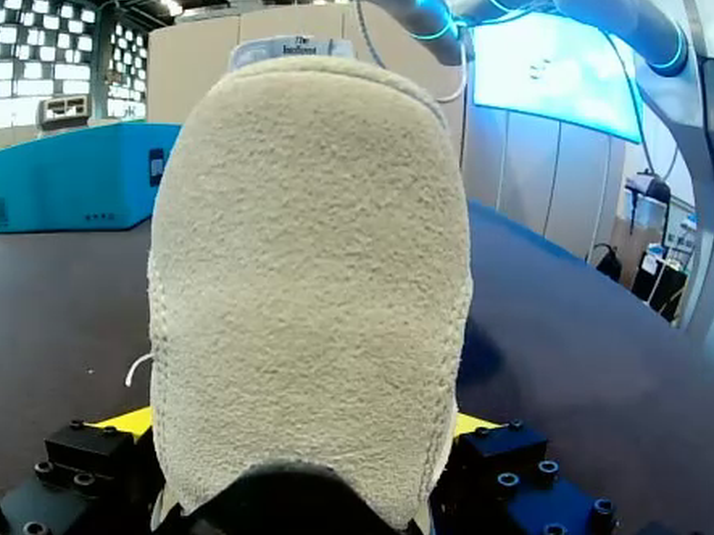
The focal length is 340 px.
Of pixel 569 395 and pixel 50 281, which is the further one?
pixel 50 281

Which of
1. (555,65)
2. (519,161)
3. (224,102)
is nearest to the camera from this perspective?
(224,102)

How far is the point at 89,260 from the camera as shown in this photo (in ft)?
0.868

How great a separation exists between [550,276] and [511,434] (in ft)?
1.115

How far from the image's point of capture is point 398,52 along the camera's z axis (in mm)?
1915

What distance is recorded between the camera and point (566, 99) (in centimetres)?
145.8

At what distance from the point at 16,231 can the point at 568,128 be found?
9.370 ft

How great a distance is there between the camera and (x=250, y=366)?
5.3cm

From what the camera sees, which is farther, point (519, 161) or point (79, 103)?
point (79, 103)

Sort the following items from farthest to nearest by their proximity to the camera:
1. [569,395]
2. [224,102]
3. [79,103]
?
[79,103]
[569,395]
[224,102]

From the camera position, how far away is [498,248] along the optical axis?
1.406ft

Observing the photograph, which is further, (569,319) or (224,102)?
(569,319)

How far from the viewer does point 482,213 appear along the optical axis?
25.39 inches

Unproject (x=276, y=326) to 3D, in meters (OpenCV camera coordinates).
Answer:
(-0.013, 0.010, 0.054)

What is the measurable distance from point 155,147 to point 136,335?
1.204 ft

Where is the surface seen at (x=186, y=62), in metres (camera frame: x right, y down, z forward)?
(-1.221, -1.601, 2.014)

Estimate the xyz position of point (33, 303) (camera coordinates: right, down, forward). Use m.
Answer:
(-0.250, 0.027, 0.175)

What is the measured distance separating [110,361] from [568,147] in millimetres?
2739

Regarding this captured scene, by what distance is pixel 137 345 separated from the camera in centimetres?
16.4

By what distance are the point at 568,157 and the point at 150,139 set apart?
2603mm

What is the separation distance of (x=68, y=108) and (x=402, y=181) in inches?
157.66

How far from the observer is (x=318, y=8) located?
186.0 cm

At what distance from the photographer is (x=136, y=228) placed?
375 millimetres
